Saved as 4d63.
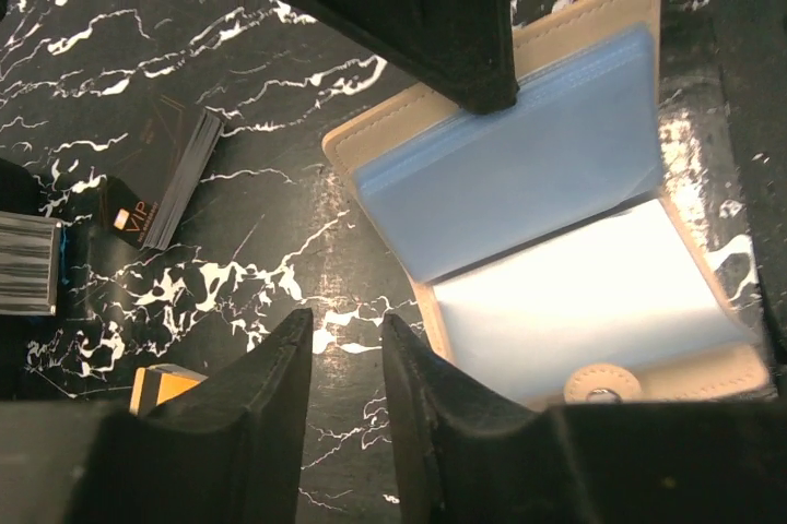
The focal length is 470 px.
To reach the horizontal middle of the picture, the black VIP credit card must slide right.
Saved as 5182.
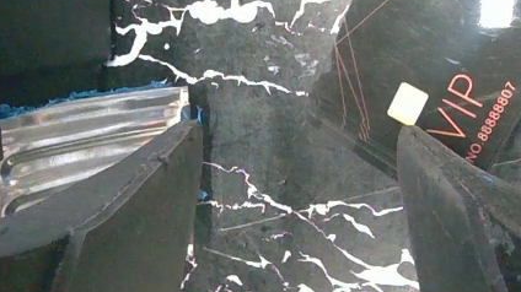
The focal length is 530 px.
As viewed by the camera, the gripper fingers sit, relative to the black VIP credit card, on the left.
